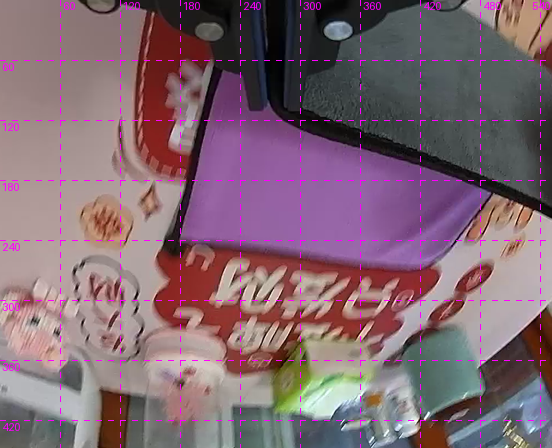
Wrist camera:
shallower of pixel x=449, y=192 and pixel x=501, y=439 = pixel x=449, y=192
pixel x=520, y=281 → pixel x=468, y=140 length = 43 cm
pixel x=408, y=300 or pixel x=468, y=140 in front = pixel x=468, y=140
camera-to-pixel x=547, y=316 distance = 105 cm
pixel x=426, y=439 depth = 64 cm
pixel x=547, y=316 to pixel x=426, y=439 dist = 84 cm
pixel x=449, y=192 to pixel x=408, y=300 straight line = 17 cm
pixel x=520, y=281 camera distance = 45 cm
